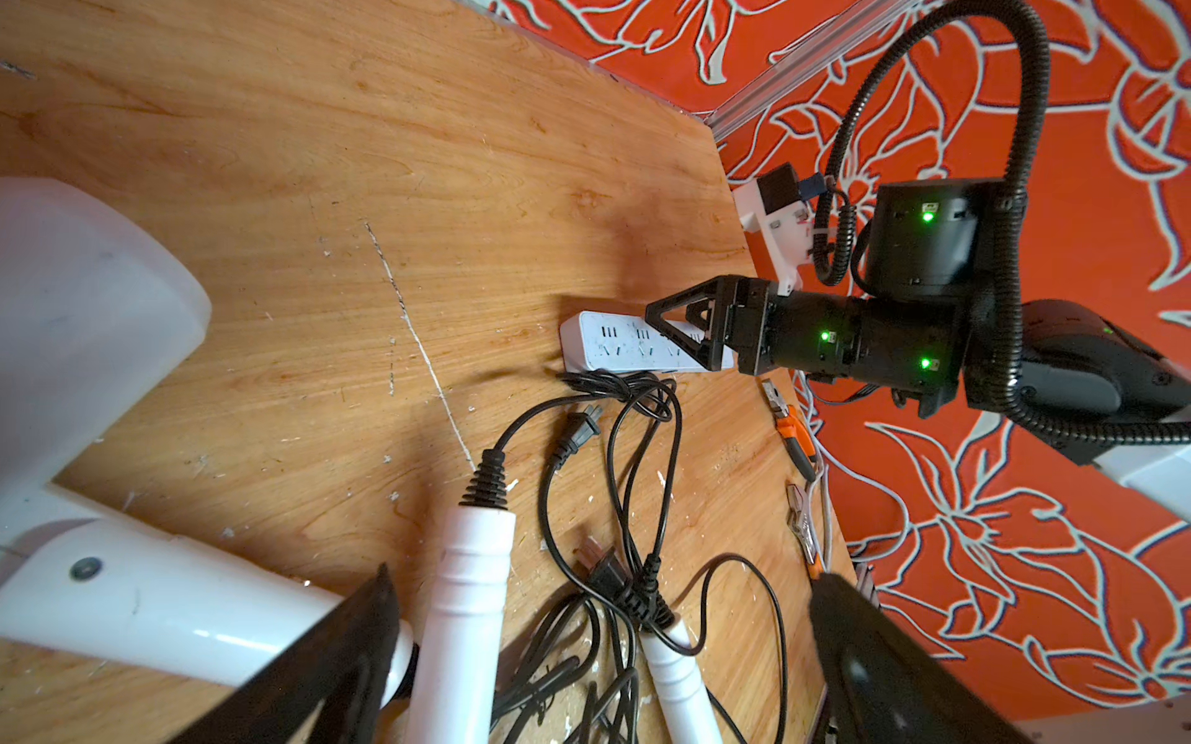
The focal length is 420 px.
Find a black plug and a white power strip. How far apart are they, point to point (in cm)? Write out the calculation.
Black plug: pixel (580, 429), depth ≈ 29.9 cm
White power strip: pixel (610, 342), depth ≈ 32.8 cm
Difference across the image ≈ 6.3 cm
Depth difference = 32.8 − 29.9 = 2.9 cm
Total distance = √(difference across the image² + depth difference²) = √(6.3² + 2.9²) = 6.9 cm
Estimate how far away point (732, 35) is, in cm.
54.0
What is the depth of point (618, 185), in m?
0.439
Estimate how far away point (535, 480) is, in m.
0.280
